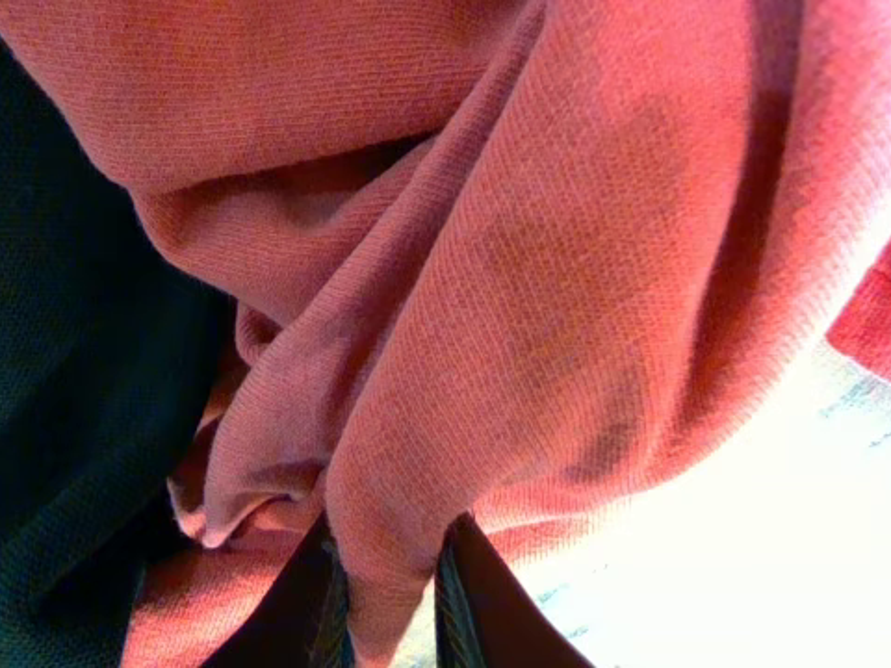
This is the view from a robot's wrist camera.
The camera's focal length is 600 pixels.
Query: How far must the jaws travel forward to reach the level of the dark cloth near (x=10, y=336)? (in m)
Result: Looks like 0.025 metres.
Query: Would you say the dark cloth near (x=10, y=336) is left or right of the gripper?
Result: Left, no doubt.
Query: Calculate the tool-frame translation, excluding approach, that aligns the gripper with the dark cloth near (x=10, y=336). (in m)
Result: It's 0.068 metres left and 0.026 metres up in the gripper's frame.
